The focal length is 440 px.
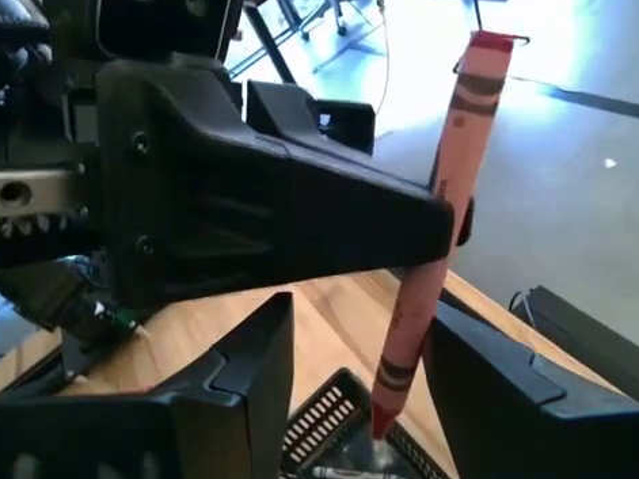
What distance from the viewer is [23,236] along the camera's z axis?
0.109 meters

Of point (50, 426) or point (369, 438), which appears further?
point (369, 438)

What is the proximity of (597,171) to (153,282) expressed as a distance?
1.786 m

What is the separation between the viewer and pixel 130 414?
3.6cm

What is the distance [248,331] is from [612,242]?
5.140ft

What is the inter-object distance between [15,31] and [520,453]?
19.2 cm

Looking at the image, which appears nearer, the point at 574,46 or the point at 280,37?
the point at 574,46

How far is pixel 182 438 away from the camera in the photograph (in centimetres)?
4.0

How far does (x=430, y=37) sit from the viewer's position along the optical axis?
9.012ft

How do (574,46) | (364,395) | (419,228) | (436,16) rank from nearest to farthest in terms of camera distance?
(419,228) → (364,395) → (574,46) → (436,16)

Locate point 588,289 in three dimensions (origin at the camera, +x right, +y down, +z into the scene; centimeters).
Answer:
(79.4, 14.9, 128.2)

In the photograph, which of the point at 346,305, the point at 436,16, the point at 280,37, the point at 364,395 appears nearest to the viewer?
the point at 364,395

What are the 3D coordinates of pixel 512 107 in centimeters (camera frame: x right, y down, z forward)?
(87.3, -59.7, 197.5)

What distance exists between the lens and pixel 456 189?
0.084 m

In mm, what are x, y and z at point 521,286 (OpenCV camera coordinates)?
(640, 151, 1382)

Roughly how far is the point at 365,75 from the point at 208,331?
8.182ft

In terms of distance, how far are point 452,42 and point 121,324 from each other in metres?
2.571

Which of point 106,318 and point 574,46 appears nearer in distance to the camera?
point 106,318

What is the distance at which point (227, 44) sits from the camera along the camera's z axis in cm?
15.7

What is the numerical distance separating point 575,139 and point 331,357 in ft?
5.380

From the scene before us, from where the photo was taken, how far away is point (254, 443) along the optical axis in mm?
67

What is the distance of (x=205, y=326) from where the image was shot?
0.606 meters

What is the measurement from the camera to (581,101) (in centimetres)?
181.4
